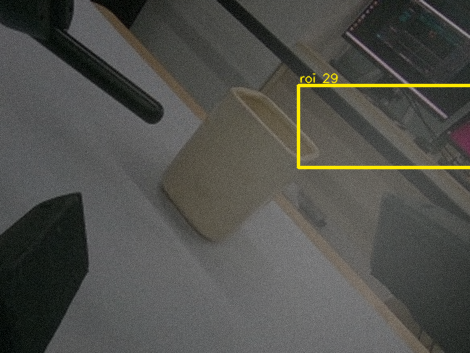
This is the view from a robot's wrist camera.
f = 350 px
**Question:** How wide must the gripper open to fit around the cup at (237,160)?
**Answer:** 8.1 cm, roughly.

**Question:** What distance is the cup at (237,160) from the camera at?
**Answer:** That's 26.5 cm.

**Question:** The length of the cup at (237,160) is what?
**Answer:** About 13.2 cm.

